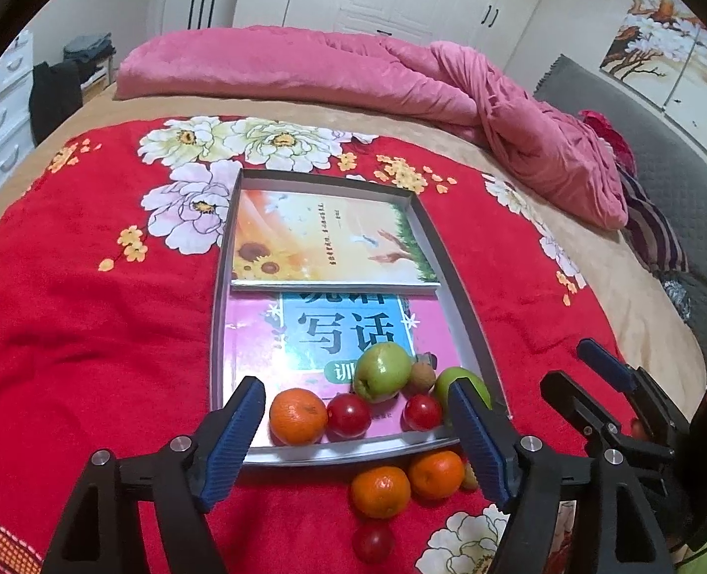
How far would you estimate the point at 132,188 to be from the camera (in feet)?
0.913

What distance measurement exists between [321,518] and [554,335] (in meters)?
0.336

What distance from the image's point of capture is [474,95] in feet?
2.212

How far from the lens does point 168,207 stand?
27.7 centimetres

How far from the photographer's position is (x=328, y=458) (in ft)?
0.566

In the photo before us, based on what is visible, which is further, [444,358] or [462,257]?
[462,257]

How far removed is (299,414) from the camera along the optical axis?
0.571ft

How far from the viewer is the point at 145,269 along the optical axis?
22.8 cm

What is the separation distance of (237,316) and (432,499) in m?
0.210

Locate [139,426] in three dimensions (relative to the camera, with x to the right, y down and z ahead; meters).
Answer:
(-0.153, 0.096, 0.160)

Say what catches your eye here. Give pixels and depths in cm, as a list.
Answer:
- tray (456, 288): 30.1 cm

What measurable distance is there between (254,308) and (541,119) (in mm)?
698

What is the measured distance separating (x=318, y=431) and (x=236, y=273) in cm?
14.7

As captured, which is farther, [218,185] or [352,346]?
[218,185]

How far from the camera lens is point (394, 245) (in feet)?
1.098

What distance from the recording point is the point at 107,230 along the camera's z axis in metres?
0.236

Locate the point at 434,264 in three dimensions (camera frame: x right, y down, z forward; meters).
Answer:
(0.089, -0.025, 0.330)

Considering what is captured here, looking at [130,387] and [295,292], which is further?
[295,292]
